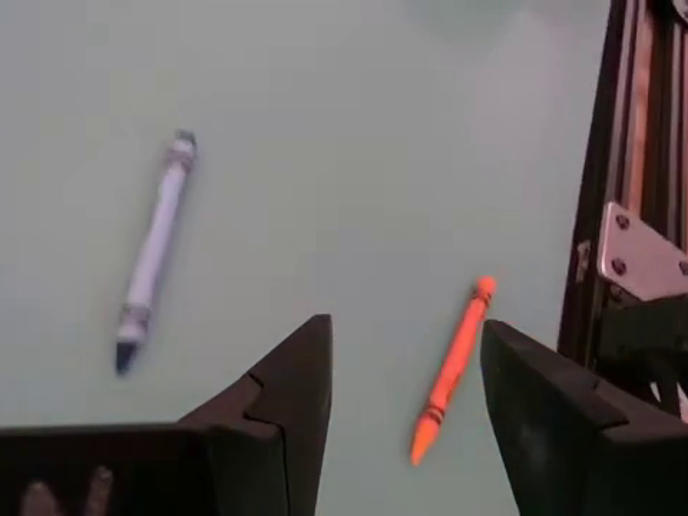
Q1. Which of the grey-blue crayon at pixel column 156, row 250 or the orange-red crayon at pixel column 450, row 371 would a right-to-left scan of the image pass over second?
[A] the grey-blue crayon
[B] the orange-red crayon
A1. A

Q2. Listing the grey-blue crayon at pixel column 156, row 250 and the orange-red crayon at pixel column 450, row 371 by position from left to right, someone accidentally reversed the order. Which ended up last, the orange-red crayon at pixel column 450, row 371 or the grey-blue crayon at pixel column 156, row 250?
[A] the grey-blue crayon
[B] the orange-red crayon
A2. A

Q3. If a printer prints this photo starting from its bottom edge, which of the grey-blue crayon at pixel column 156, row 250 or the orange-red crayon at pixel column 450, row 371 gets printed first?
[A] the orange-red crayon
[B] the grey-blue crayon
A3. A

